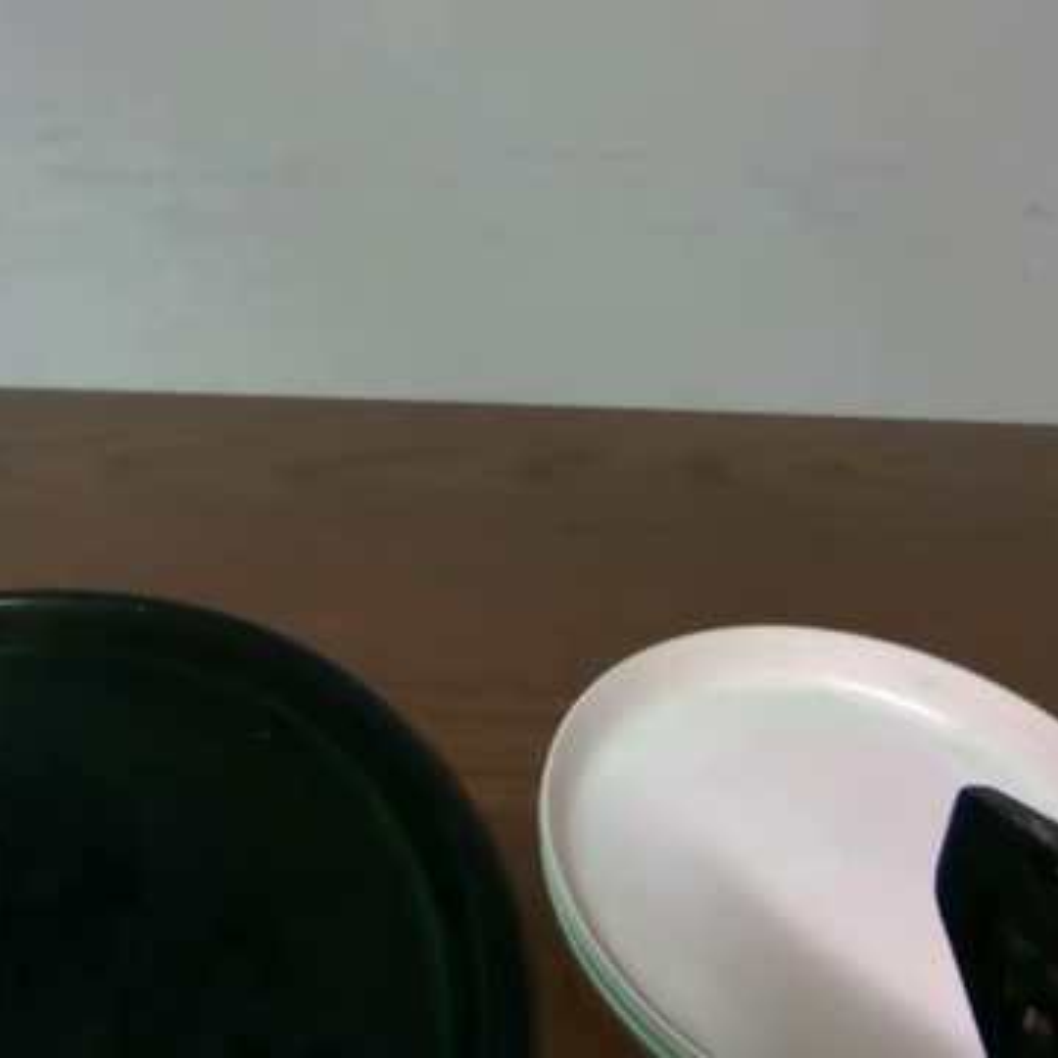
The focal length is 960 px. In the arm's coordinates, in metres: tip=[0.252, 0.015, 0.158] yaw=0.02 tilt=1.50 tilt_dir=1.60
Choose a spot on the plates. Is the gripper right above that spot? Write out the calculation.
Plates: pixel (812, 794)
Going straight down, the gripper lands: below the image
Offset right in the image ≈ 0.117 m
Offset up in the image ≈ 0.172 m
Image right, in the arm's axes = (cos(yaw), sin(yaw)) = (cos(0.02), sin(0.02)) = (1.000, 0.020)
Image up, in the arm's axes = (-sin(yaw), cos(yaw)) = (-0.020, 1.000)
Move = offset right × image right + offset up × image up = 0.117 × (1.000, 0.020) + 0.172 × (-0.020, 1.000) = (0.114, 0.174) m
New position = tip + move = (0.252, 0.015) + (0.114, 0.174) = (0.366, 0.189) m
Length of the move = √(0.114² + 0.174²) = 0.208 m
Lined up (within 0.02 m)? 0.208 ≥ 0.02, so no
